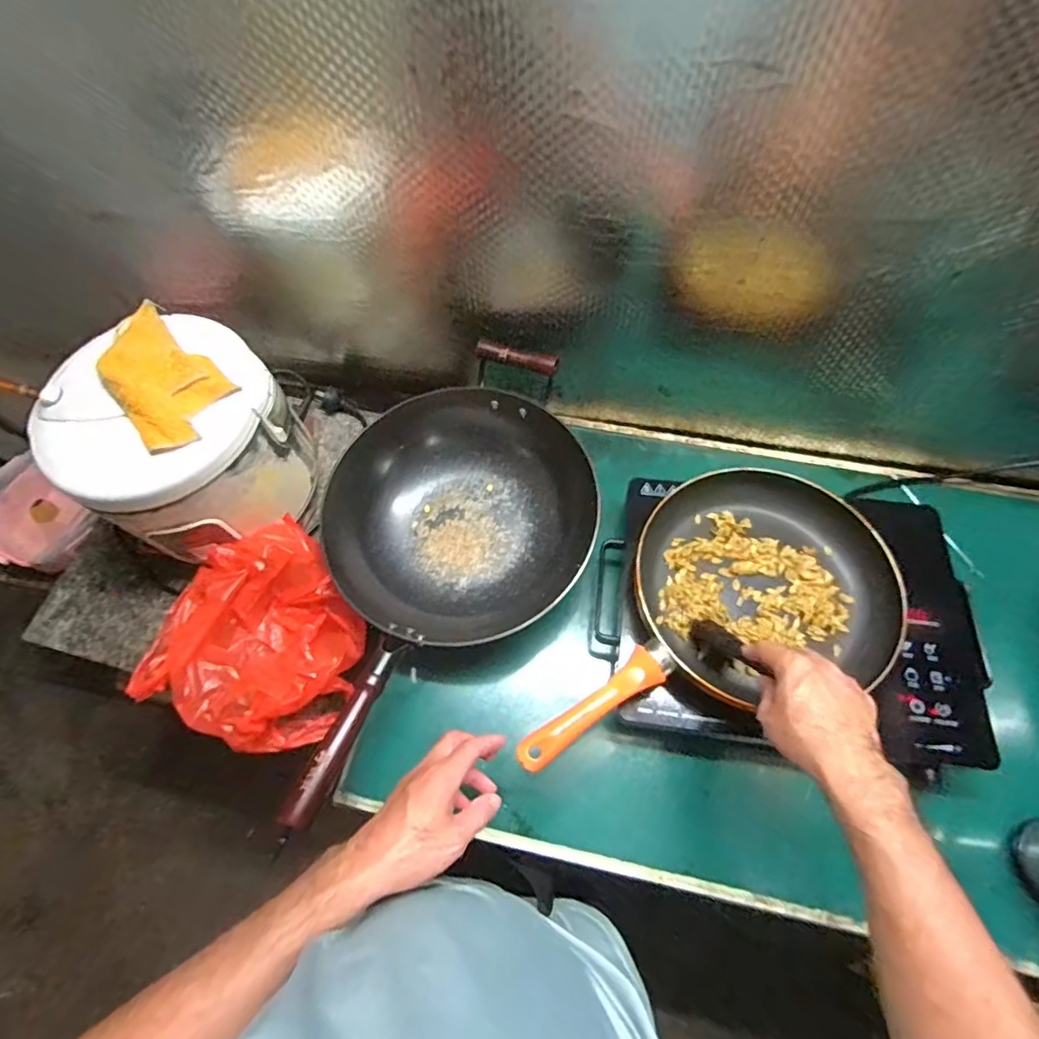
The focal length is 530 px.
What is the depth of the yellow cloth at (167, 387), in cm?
59.4
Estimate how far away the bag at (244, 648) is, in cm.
64.5
